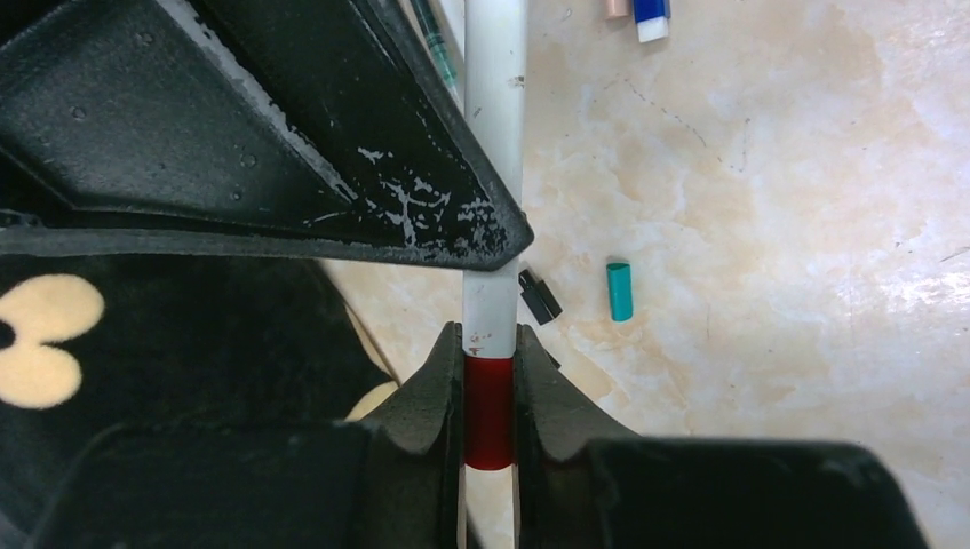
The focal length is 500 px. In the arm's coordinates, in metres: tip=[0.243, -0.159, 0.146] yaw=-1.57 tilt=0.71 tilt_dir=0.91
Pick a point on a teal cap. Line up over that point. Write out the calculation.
Teal cap: at (618, 269)
Going straight down, the gripper lands at: (642, 214)
Offset right in the image ≈ -0.005 m
Offset up in the image ≈ -0.029 m
Image right, in the arm's axes = (cos(yaw), sin(yaw)) = (cos(-1.57), sin(-1.57)) = (0.001, -1.000)
Image up, in the arm's axes = (-sin(yaw), cos(yaw)) = (1.000, 0.001)
Move = offset right · image right + offset up · image up = -0.005 · (0.001, -1.000) + (-0.029) · (1.000, 0.001) = (-0.029, 0.005) m
Target = tip + move = (0.243, -0.159) + (-0.029, 0.005) = (0.214, -0.154) m
Distance to move = √((-0.029)² + 0.005²) = 0.029 m
Lined up before the move (within 0.02 m)? 0.029 ≥ 0.02, so no
